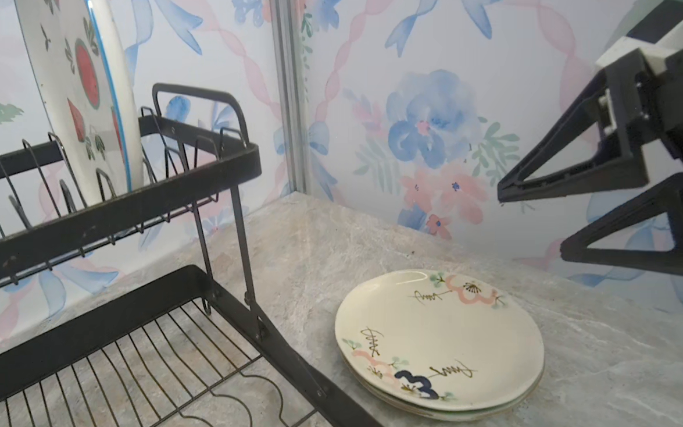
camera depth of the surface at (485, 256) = 59.3 cm
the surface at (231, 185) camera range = 24.9 cm
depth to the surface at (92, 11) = 17.9 cm
